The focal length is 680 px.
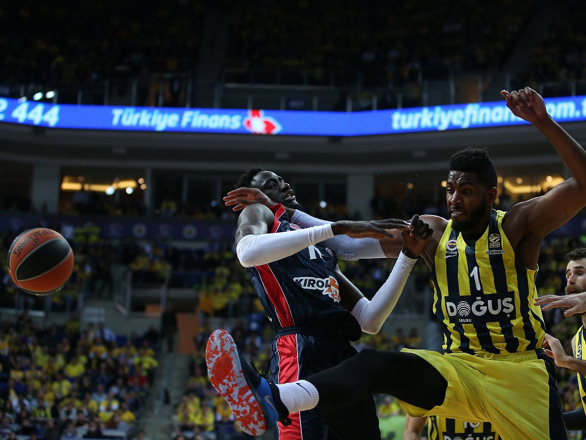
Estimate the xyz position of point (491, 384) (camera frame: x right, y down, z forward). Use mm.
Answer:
(1131, 935, 3891)

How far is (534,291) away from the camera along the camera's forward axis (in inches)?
161

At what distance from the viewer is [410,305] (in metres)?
17.6

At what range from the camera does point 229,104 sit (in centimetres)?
2176

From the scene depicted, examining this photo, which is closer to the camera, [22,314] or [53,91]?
[22,314]

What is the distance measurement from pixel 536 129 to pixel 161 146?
12316 mm

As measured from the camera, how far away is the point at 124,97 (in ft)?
71.2

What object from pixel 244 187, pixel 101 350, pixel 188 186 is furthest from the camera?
pixel 188 186

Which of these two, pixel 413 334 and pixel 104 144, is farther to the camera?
pixel 104 144

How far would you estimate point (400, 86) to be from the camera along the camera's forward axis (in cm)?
2153

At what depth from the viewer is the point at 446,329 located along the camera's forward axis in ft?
13.9

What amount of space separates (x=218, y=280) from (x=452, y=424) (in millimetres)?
15407

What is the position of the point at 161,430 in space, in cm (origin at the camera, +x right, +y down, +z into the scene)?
(-262, 420, 1366)

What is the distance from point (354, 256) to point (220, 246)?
1767cm

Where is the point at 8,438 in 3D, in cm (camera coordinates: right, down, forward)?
(-512, 392, 1233)

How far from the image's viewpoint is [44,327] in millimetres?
18207

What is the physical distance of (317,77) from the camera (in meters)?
22.4

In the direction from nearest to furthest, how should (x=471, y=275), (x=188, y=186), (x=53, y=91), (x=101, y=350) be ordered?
1. (x=471, y=275)
2. (x=101, y=350)
3. (x=53, y=91)
4. (x=188, y=186)

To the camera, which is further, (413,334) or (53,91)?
(53,91)

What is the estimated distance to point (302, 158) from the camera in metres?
24.7

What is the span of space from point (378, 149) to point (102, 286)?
10.2 meters

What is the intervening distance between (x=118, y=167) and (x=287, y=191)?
70.5 feet

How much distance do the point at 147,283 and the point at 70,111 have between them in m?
6.43
